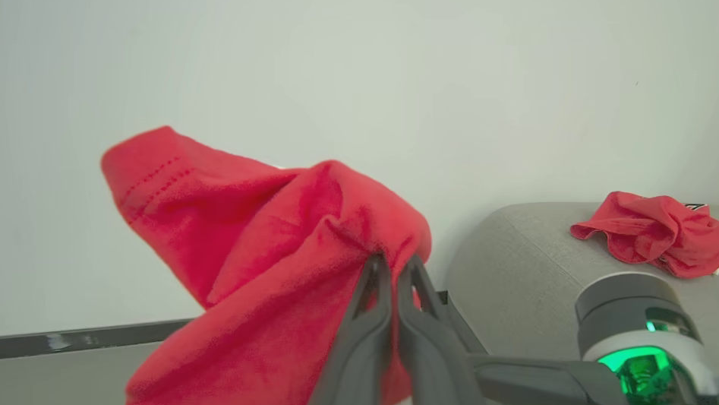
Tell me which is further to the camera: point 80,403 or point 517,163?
point 517,163

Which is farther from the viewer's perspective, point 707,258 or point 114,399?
point 114,399

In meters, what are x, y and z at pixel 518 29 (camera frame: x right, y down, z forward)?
(0.252, -0.276, 0.576)

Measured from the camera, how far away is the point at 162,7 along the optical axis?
1.473ft

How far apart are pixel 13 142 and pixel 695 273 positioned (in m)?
0.921

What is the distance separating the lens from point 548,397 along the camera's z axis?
0.109 m

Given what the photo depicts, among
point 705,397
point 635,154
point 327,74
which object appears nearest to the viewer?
point 705,397

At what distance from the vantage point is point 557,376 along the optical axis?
0.363 ft

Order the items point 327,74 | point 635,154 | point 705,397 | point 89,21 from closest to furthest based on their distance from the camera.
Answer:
1. point 705,397
2. point 89,21
3. point 327,74
4. point 635,154

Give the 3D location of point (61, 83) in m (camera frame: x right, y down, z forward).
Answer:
(-0.346, -0.139, 0.463)

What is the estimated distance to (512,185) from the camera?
2.478 feet

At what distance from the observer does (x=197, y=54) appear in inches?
19.09

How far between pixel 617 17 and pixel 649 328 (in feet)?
2.320

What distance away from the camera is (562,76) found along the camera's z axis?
0.644 m

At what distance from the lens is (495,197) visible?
758 mm

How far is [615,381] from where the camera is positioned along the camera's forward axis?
0.360 feet

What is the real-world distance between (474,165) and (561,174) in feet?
0.755

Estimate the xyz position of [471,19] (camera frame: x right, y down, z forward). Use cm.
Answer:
(16.7, -27.4, 54.9)

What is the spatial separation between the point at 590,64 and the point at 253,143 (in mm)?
604

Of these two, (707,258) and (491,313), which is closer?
(707,258)

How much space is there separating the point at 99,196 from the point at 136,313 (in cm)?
23.3

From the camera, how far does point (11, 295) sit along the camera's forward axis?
1.913 feet

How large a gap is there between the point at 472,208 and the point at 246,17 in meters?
0.525
